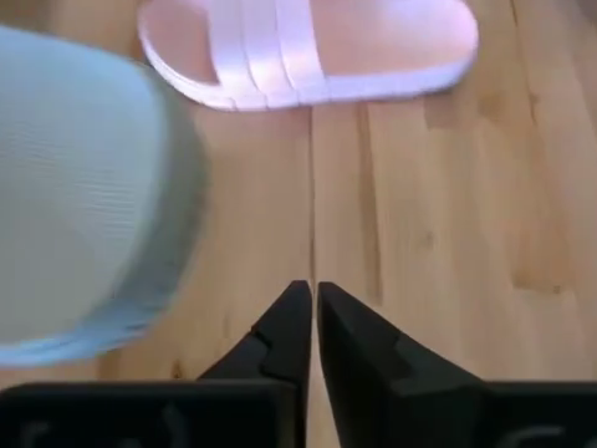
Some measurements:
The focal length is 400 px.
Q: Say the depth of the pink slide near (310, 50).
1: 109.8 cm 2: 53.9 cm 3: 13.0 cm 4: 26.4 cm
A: 4
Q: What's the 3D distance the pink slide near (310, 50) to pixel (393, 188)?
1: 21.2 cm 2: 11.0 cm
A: 2
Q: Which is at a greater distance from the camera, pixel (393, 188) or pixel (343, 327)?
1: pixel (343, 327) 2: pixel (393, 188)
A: 2
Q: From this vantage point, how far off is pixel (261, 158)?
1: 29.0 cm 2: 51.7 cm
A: 1
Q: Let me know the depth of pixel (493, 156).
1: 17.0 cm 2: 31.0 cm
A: 2
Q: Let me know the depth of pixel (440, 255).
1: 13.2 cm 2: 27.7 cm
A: 2
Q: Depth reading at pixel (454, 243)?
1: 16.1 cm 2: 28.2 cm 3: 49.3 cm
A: 2
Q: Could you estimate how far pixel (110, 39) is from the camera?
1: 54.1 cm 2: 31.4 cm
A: 2
